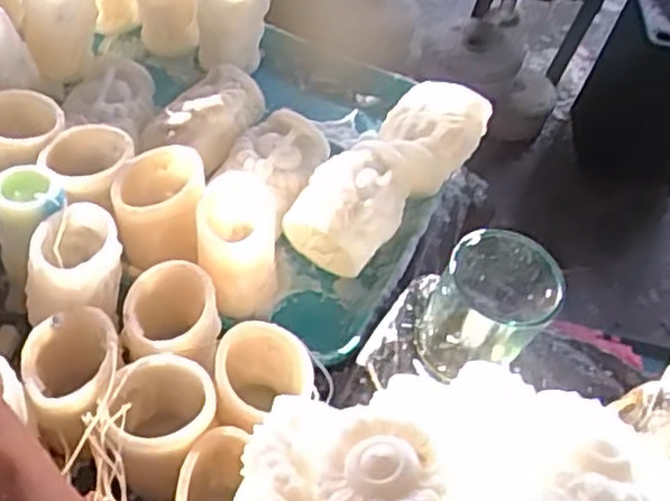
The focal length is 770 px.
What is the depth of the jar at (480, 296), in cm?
53.0
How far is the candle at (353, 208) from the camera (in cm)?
64.5
